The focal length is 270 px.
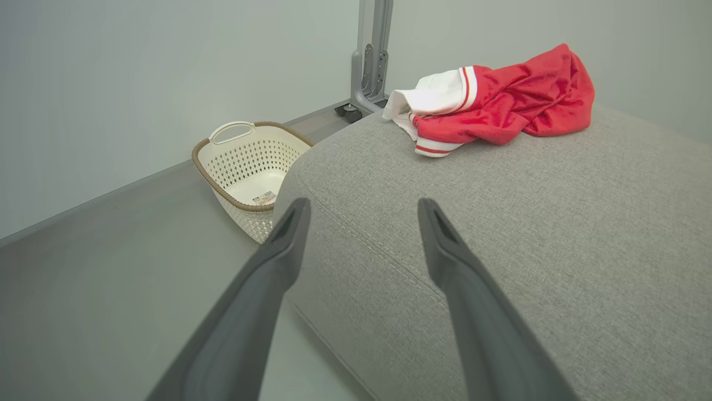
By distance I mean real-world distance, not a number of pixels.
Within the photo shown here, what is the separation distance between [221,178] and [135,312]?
0.341m

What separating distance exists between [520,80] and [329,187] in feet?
0.849

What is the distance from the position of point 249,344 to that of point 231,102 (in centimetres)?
77.2

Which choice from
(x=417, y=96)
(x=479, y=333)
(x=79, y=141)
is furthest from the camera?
(x=79, y=141)

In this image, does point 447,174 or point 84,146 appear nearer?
point 447,174

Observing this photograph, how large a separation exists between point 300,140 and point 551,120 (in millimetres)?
522

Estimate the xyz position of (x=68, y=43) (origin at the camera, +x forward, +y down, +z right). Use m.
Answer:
(0.453, -0.266, -0.514)

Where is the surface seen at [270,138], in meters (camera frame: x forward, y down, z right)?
(0.720, -0.141, -0.225)

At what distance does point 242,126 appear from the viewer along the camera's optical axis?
70.3 centimetres

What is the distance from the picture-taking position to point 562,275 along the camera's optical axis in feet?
0.641

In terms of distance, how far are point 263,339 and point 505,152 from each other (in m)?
0.301

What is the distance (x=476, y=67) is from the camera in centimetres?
36.6

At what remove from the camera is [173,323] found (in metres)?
0.456

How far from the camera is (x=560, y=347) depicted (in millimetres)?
171

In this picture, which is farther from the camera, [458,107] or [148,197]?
[148,197]

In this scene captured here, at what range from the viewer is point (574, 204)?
0.237 metres

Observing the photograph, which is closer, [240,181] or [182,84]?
[182,84]

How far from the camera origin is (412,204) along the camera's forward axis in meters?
0.249

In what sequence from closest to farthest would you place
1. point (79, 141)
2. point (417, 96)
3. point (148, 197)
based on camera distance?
point (417, 96)
point (79, 141)
point (148, 197)

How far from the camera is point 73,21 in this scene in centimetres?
44.3

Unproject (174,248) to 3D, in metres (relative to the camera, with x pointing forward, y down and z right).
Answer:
(0.570, 0.120, -0.384)

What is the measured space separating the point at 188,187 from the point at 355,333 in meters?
0.646

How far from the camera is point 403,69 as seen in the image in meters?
1.005
